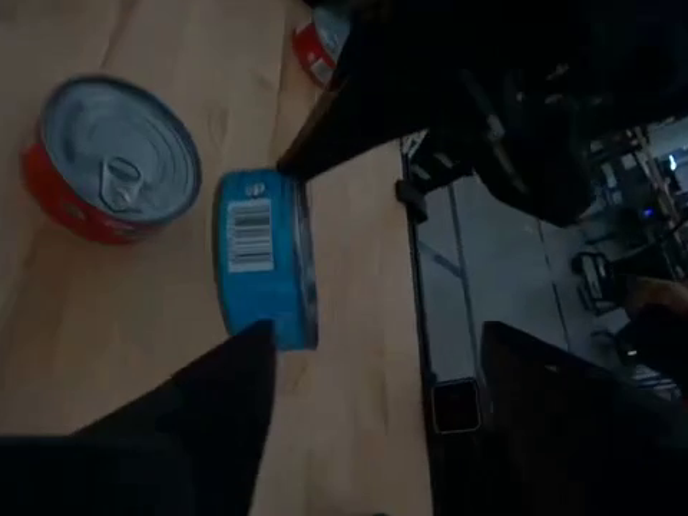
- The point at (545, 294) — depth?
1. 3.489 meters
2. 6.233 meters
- 1. 3.489 meters
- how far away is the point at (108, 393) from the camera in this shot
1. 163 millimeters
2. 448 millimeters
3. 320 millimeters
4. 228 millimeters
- 4. 228 millimeters
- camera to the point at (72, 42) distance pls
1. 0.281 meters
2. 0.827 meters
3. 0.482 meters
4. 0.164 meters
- 1. 0.281 meters
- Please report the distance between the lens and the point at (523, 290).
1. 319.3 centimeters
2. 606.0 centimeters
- 1. 319.3 centimeters
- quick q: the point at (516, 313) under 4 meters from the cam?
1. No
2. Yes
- 2. Yes
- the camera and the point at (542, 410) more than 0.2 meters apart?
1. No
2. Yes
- 1. No
